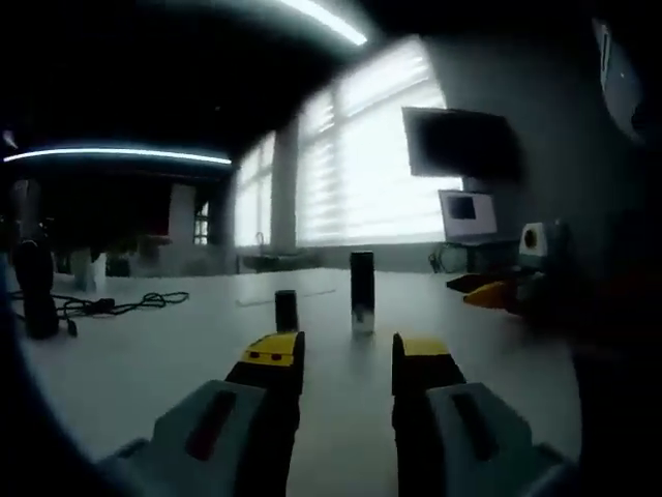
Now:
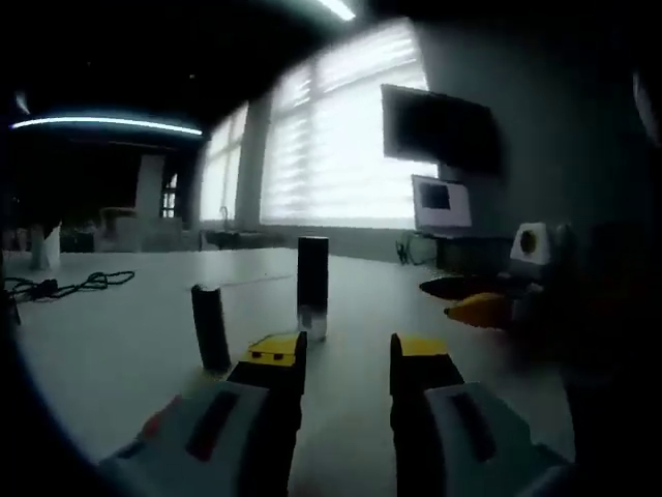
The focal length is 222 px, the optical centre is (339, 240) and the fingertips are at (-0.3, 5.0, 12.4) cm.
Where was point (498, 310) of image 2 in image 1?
[506, 294]
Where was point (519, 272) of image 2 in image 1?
[527, 264]
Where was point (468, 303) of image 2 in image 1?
[478, 289]
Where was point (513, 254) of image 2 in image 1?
[521, 250]
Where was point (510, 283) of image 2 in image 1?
[520, 273]
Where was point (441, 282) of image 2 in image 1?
[464, 279]
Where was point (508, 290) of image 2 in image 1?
[518, 279]
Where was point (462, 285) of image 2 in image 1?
[480, 279]
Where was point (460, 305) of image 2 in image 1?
[472, 291]
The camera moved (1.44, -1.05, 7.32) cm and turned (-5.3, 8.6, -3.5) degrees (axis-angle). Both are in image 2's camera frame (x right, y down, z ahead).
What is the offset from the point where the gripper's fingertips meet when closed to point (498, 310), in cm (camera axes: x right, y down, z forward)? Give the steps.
In image 1: (506, 294)
Lens distortion: too large to triangulate
Estimated depth ≈ 15.0 cm
Right of the camera ≈ 13.9 cm
Down from the camera ≈ 6.1 cm
Offset = (right, down, depth) - fingertips = (13.9, 6.1, 15.0) - (-0.3, 5.0, 12.4) = (14.2, 1.1, 2.6) cm
Between the fingers? no
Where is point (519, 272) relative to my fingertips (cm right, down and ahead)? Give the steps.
In image 1: (527, 264)
Lens distortion: too large to triangulate
Estimated depth ≈ 20.1 cm
Right of the camera ≈ 22.0 cm
Down from the camera ≈ 3.9 cm
Offset = (right, down, depth) - fingertips = (22.0, 3.9, 20.1) - (-0.3, 5.0, 12.4) = (22.3, -1.1, 7.7) cm
Between the fingers? no
